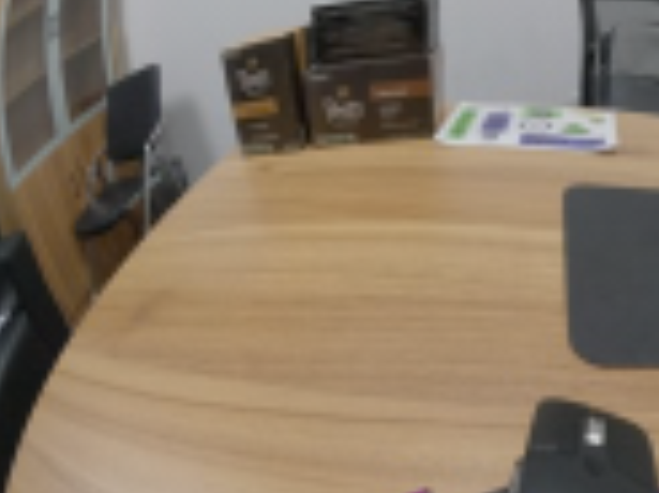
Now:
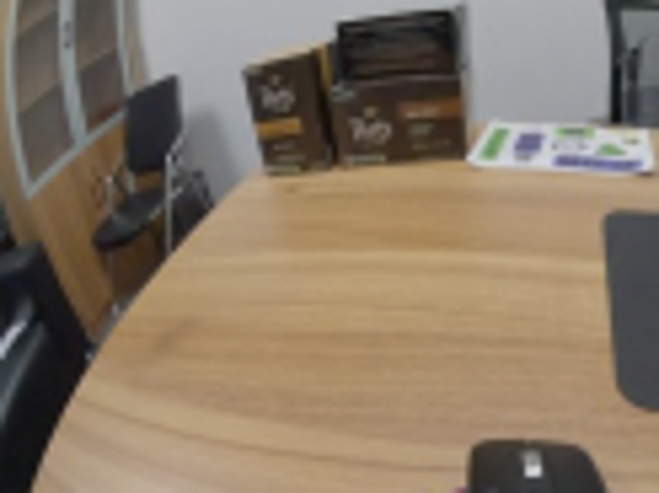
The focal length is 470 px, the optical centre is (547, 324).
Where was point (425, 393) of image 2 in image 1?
[385, 352]
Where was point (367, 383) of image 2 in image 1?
[330, 343]
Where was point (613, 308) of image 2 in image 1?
[569, 273]
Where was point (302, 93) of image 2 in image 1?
[278, 75]
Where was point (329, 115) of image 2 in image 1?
[303, 96]
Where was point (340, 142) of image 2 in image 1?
[313, 122]
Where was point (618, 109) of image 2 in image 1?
[590, 93]
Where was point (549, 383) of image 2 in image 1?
[504, 341]
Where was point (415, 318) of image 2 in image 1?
[378, 283]
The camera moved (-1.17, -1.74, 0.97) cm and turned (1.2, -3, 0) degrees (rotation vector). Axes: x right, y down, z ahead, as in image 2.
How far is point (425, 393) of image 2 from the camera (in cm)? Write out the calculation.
Match in image 1: (385, 352)
Lens distortion: small
Corrected for the turn = (385, 352) rotated by (-1.2, 3, 0) degrees = (412, 361)
Parallax in y = 361 - 393 = -32 px
Pixels from centre = 361 - 324 = 37 px
Depth = (focal length * move down - pixels from centre * move ahead) / parallax = (470 * (-1.74) - 37 * 0.97) / (-32) = (-817.8 - 35.89) / (-32) = -853.69 / (-32) = 26.7 cm
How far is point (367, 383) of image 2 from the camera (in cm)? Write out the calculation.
Match in image 1: (330, 343)
Lens distortion: too large to triangulate
Estimated depth ~ 26.2 cm
